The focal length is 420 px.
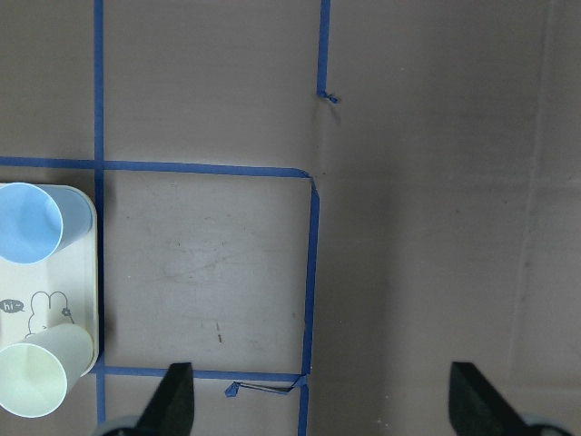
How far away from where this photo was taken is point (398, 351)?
0.49m

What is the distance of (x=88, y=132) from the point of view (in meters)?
0.46

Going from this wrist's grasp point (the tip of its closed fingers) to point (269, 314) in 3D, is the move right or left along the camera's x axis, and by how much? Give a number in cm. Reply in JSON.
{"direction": "left", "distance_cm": 4.0}

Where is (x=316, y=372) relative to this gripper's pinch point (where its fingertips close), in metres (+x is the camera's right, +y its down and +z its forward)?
(0.015, 0.122, 0.333)

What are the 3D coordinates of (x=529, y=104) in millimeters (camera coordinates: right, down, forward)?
(259, -126, 459)

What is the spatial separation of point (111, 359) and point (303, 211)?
0.930ft

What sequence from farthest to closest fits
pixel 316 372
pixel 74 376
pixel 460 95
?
pixel 316 372 → pixel 460 95 → pixel 74 376

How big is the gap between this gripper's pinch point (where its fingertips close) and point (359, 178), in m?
0.33

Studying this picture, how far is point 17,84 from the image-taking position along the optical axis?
454mm

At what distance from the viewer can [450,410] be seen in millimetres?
146

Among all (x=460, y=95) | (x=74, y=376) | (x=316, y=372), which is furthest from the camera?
(x=316, y=372)

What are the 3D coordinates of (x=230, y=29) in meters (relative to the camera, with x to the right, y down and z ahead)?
(-0.067, -0.202, 0.448)

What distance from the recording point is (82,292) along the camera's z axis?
0.48 meters

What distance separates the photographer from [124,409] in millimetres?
498

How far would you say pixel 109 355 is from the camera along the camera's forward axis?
0.49 m

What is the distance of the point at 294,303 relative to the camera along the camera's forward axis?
0.48 metres

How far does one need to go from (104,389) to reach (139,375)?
0.04m

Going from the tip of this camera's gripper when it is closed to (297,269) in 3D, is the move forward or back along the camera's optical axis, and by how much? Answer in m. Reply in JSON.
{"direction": "forward", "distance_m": 0.319}

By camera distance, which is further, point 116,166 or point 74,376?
point 116,166

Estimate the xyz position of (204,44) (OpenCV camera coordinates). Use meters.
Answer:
(-0.094, -0.187, 0.450)

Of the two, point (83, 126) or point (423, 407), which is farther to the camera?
point (423, 407)

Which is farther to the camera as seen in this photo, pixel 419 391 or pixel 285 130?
pixel 419 391

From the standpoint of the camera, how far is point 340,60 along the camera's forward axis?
0.45 meters

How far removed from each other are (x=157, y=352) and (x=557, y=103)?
1.739 feet

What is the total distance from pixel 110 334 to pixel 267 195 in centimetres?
24.4

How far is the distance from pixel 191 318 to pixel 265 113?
0.25 m

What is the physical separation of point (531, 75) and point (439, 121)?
0.11 m
